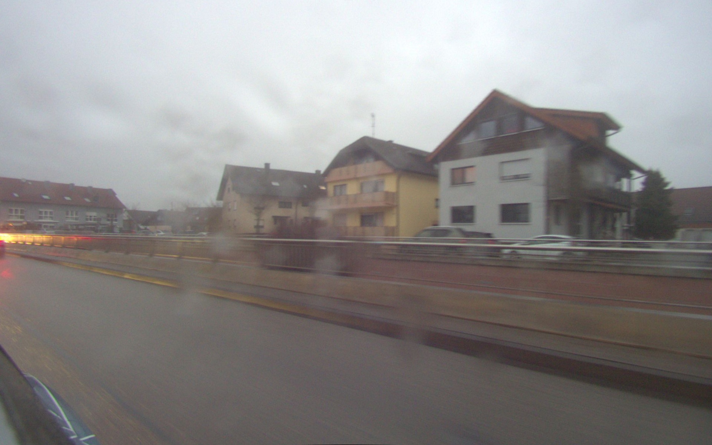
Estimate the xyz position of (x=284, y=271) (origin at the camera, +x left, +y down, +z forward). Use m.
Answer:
(1.46, 1.07, 8.19)

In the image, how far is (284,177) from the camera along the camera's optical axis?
195 feet

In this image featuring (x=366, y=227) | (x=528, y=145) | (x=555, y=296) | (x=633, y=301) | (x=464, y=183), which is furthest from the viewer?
(x=366, y=227)

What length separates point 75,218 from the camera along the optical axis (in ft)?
248

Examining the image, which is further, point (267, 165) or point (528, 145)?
point (267, 165)

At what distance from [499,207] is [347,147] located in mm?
15577

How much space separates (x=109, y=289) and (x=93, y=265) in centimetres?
642

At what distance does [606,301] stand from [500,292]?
3.08 m

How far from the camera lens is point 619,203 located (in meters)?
28.4

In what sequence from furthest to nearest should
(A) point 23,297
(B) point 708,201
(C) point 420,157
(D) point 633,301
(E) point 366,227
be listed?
(B) point 708,201 > (C) point 420,157 > (E) point 366,227 > (D) point 633,301 > (A) point 23,297

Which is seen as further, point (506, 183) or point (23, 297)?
point (506, 183)

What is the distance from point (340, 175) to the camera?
1382 inches

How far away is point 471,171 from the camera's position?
26.0 m

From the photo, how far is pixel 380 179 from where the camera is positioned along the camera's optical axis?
3202 cm

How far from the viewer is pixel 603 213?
26.5 m

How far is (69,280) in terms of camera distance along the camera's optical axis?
36.0 feet

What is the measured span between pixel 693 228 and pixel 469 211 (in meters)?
38.1

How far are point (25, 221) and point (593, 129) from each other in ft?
244

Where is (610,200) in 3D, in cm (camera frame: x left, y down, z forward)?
(-1863, -145, 2647)

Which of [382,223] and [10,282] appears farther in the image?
[382,223]

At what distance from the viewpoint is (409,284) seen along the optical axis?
50.8 feet

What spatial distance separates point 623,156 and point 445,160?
12.0 metres

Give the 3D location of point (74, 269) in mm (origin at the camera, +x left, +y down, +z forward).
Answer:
(10514, 1769, 14103)
